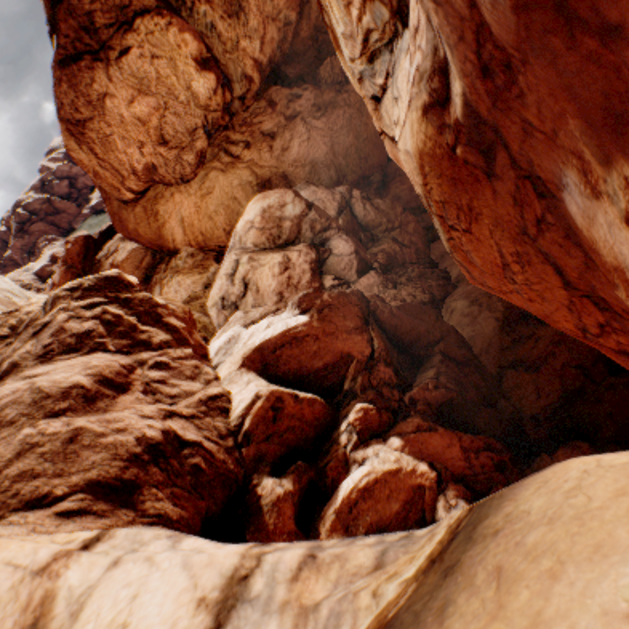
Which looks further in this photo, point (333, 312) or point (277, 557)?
point (333, 312)

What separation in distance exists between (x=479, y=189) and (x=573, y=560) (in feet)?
27.3

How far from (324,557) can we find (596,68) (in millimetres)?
5170

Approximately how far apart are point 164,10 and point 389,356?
2379 cm

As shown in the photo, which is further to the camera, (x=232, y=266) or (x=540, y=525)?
(x=232, y=266)

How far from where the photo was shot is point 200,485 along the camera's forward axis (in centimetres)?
1685

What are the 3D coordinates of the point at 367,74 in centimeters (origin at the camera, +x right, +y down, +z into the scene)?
(167, -749, 1523)

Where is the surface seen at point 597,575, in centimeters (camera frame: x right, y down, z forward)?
(116, 106, 206)

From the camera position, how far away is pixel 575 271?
27.6 feet

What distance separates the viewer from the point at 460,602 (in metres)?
2.47

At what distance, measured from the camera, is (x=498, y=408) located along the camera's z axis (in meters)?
22.2

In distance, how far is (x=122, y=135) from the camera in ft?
115

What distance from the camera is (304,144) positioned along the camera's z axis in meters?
38.7

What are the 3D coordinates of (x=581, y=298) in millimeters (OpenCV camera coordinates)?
(4945, -310, 8911)

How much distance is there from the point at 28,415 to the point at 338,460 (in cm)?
982

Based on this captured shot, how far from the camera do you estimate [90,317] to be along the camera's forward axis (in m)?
22.0

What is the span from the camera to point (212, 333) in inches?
1332

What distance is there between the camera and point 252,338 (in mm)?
21431

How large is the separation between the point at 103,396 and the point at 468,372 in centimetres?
1484

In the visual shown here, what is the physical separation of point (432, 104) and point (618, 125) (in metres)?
4.78

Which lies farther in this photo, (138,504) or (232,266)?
(232,266)

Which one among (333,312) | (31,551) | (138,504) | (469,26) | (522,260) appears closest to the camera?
(31,551)

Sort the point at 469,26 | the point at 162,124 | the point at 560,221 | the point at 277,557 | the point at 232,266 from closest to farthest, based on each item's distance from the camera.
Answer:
the point at 277,557 → the point at 469,26 → the point at 560,221 → the point at 232,266 → the point at 162,124
